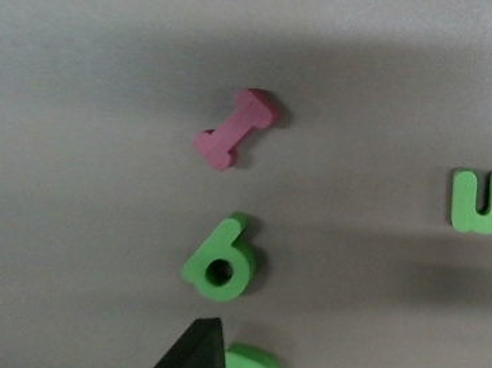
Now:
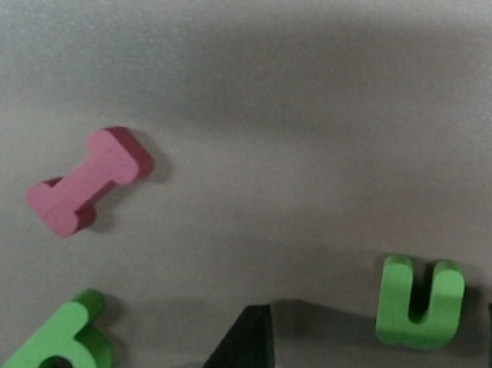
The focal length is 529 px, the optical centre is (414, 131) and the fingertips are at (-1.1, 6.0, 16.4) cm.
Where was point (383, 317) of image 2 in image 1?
[456, 212]
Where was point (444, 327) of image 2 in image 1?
out of view
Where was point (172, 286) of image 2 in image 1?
[297, 205]
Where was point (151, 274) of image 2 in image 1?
[282, 199]
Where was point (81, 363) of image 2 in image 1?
[237, 264]
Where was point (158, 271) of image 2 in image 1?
[286, 197]
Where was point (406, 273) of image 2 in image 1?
[472, 178]
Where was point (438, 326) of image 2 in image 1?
out of view
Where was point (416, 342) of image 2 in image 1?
[483, 229]
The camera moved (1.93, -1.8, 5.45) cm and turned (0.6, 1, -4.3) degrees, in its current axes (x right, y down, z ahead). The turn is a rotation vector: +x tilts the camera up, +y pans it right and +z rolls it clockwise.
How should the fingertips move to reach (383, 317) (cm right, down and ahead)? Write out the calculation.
Match in image 1: (456, 212)
Lens distortion: small
Without the rotation = (456, 212) rotated by (-0.6, -1, 4.3) degrees = (440, 220)
Disparity in y = 220 − 317 = -97 px
Pixels from centre = 220 − 131 = 89 px
Depth = (focal length × move down − pixels from centre × move ahead) / disparity = (529 × (-1.8) − 89 × 5.45) / (-97) = (-952.2 − 485.05) / (-97) = -1437.25 / (-97) = 14.8 cm
Right of the camera = (x − centre x) × depth / focal length = (383 − 414) × 14.8 / 529 = -0.9 cm
Down from the camera = (y − centre y) × depth / focal length = (317 − 131) × 14.8 / 529 = 5.2 cm
Offset = (right, down, depth) − fingertips = (-0.9, 5.2, 14.8) − (-1.1, 6.0, 16.4) = (0.2, -0.8, -1.6) cm
Between the fingers? yes
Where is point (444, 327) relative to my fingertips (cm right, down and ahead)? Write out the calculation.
Match in image 1: out of view, so can't triangulate
Depth by eye ≈ 14.8 cm
Right of the camera = (x − centre x) × depth / focal length = (444 − 414) × 14.8 / 529 = 0.8 cm
Down from the camera = (y − centre y) × depth / focal length = (327 − 131) × 14.8 / 529 = 5.5 cm
Offset = (right, down, depth) − fingertips = (0.8, 5.5, 14.8) − (-1.1, 6.0, 16.4) = (1.9, -0.5, -1.6) cm
Between the fingers? yes
